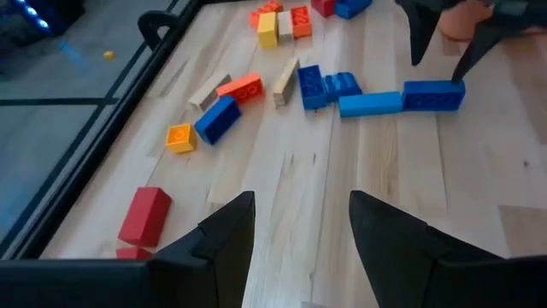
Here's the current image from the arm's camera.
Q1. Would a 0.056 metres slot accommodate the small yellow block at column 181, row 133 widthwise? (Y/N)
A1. Y

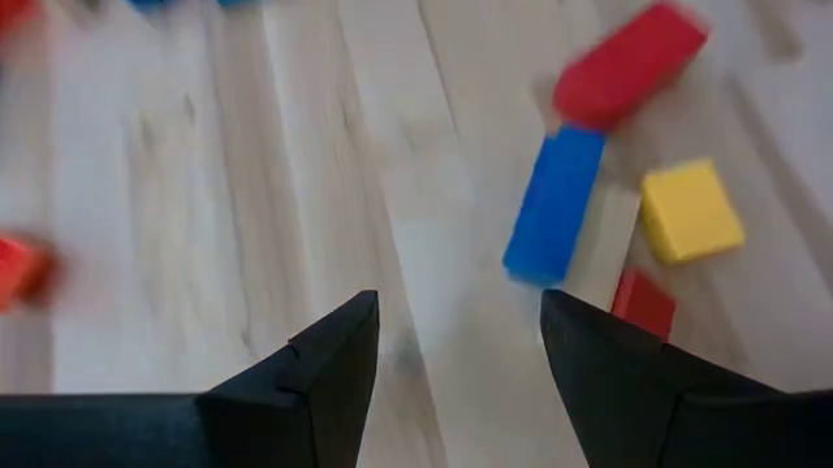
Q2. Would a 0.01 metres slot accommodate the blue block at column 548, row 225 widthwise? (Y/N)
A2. N

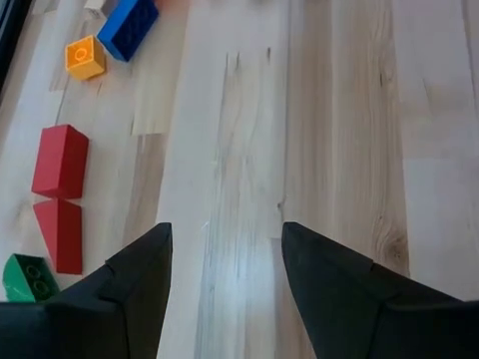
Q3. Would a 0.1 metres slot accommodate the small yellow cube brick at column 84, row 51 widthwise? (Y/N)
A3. Y

